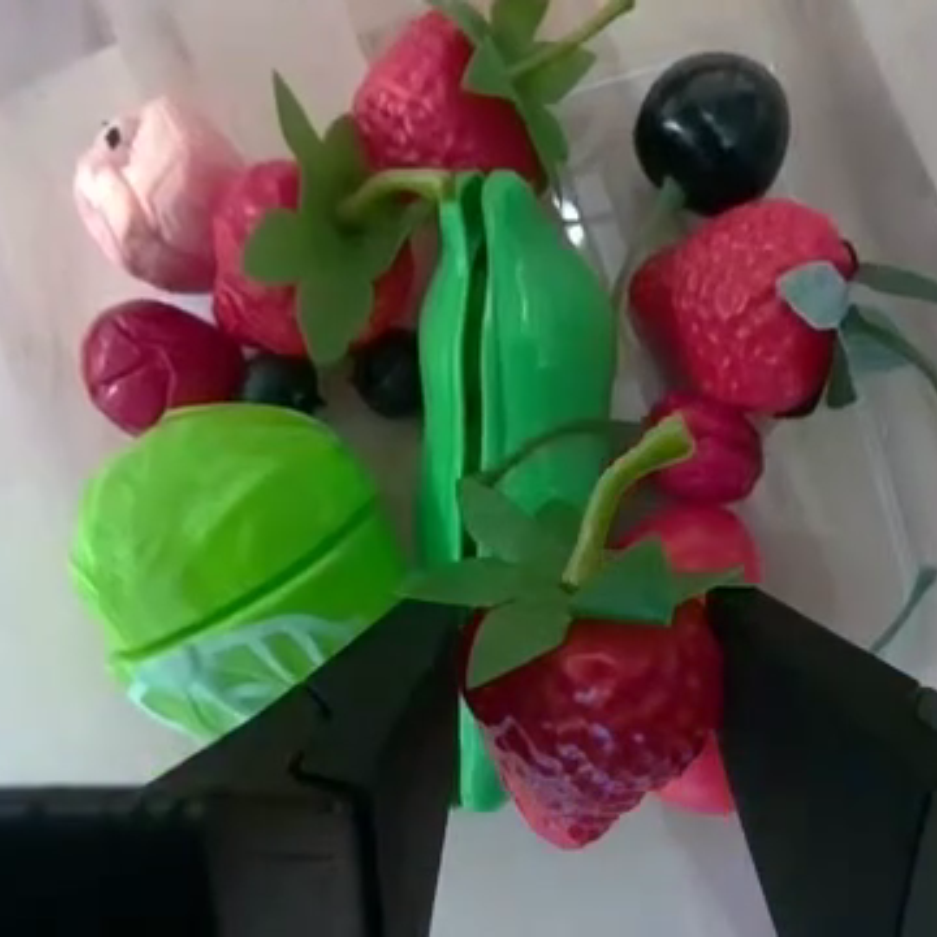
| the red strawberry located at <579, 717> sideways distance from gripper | left: 0.4 centimeters |
